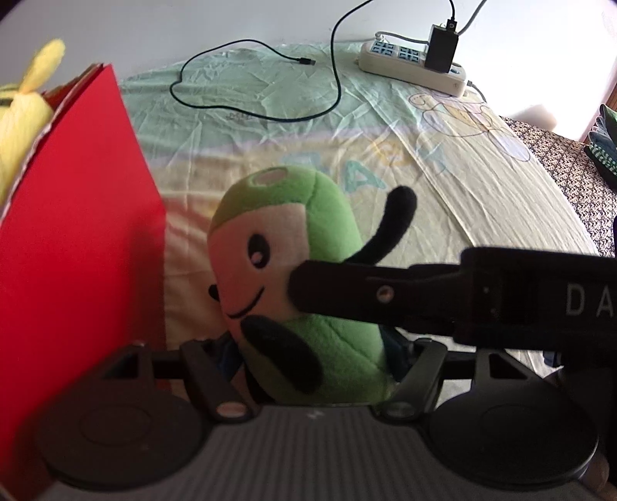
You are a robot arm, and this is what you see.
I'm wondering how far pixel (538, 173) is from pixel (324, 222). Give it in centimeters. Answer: Around 32.4 cm, point to point.
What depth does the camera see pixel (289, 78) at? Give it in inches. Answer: It's about 12.9 in away.
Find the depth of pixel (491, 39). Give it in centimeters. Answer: The depth is 42.3 cm.
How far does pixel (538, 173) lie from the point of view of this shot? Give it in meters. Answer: 0.262 m or so.
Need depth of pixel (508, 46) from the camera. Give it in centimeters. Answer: Close to 43.1 cm.
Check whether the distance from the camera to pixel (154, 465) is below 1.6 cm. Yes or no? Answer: No
